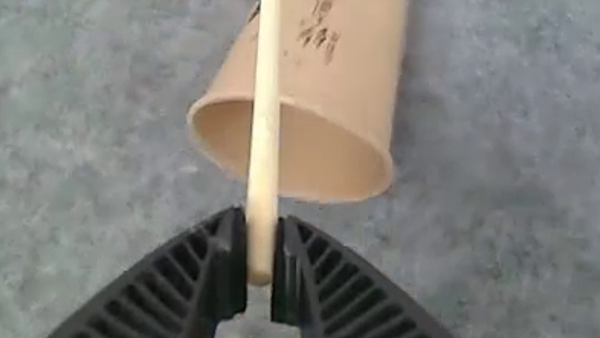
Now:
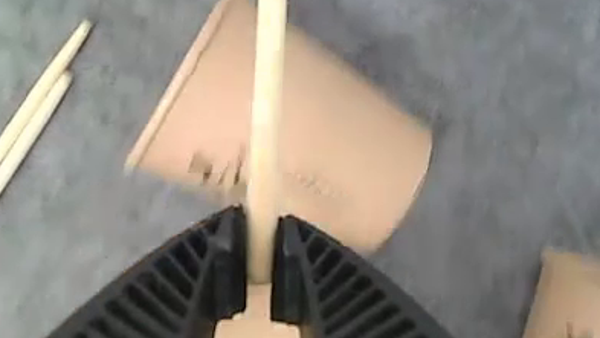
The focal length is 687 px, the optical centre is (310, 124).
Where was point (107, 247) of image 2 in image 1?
out of view
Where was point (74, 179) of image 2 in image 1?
out of view
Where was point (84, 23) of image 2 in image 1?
[242, 332]
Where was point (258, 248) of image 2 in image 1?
moved
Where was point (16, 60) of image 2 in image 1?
out of view
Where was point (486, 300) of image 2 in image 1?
out of view
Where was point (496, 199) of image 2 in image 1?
out of view
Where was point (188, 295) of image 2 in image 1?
on the gripper
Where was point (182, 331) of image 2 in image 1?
on the gripper
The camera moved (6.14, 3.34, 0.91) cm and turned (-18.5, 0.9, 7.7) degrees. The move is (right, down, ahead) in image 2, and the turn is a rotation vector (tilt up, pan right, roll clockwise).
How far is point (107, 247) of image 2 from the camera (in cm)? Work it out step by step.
In image 1: out of view, so can't triangulate
Estimated depth ~ 26.7 cm
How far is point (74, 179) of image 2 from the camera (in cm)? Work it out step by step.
In image 1: out of view, so can't triangulate
Estimated depth ~ 26.5 cm
